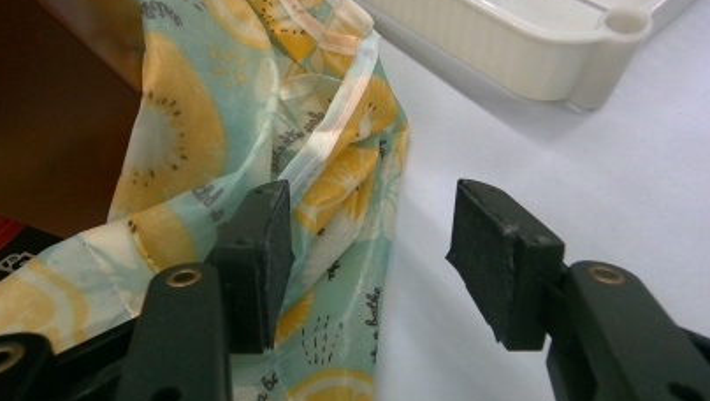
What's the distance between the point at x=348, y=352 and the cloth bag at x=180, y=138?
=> Around 3.2 inches
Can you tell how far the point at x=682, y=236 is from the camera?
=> Around 5.2 inches
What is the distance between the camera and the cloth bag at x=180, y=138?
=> Around 3.6 inches
